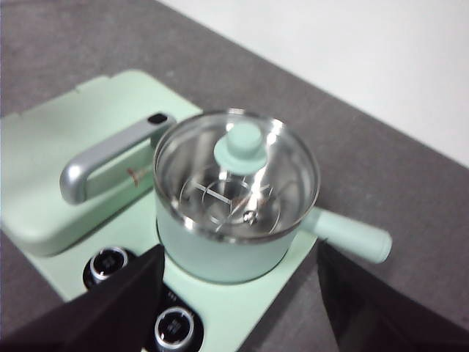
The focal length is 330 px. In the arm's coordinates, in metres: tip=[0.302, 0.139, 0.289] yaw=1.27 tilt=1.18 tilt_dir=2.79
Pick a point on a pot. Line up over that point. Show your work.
Pot: at (220, 257)
Spot straight below the gripper: below the picture
Offset right in the picture ~ 0.000 m
Offset up in the picture ~ 0.089 m
Picture right, in the arm's axes = (cos(yaw), sin(yaw)) = (cos(1.27), sin(1.27)) = (0.296, 0.955)
Picture up, in the arm's axes = (-sin(yaw), cos(yaw)) = (-0.955, 0.296)
Move = offset right * picture right + offset up * picture up = 0.000 * (0.296, 0.955) + 0.089 * (-0.955, 0.296) = (-0.085, 0.026) m
Target = tip + move = (0.302, 0.139) + (-0.085, 0.026) = (0.217, 0.165) m
Length of the move = sqrt((-0.085)**2 + 0.026**2) = 0.089 m
Lined up before the move (within 0.02 m)? 0.089 >= 0.02, so no
